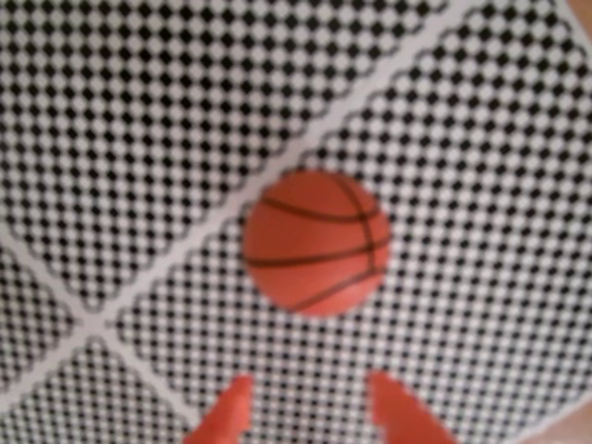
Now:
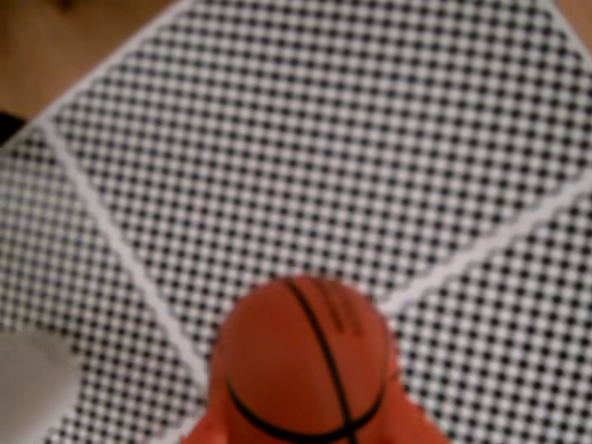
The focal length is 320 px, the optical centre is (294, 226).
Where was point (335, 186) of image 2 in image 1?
[161, 53]
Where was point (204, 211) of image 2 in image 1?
[15, 107]
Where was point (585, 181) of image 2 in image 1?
[457, 13]
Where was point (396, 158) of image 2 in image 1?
[228, 6]
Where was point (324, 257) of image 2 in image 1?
[167, 147]
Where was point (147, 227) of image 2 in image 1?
out of view
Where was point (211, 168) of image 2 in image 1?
[10, 52]
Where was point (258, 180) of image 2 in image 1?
[67, 58]
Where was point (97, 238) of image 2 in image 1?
out of view
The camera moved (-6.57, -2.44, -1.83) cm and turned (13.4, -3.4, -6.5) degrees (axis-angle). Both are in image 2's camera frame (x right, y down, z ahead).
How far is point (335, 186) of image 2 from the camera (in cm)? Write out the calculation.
In image 1: (161, 53)
Lens distortion: small
Corrected for the turn = (161, 53) rotated by (-13.4, 3.4, 6.5) degrees = (208, 132)
Shift in x = 208 - 335 = -127 px
Pixels from centre = 208 - 294 = -86 px
Depth = (focal length * move right - pixels from centre * move ahead) / shift = (320 * (-6.57) - (-86) * (-1.83)) / (-127) = (-2102.4 - 157.38) / (-127) = -2259.78 / (-127) = 17.8 cm
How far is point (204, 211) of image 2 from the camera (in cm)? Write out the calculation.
In image 1: (15, 107)
Lens distortion: small
Corrected for the turn = (15, 107) rotated by (-13.4, 3.4, 6.5) degrees = (72, 164)
Shift in x = 72 - 204 = -132 px
Pixels from centre = 72 - 294 = -222 px
Depth = (focal length * move right - pixels from centre * move ahead) / shift = (320 * (-6.57) - (-222) * (-1.83)) / (-132) = (-2102.4 - 406.26) / (-132) = -2508.66 / (-132) = 19.0 cm
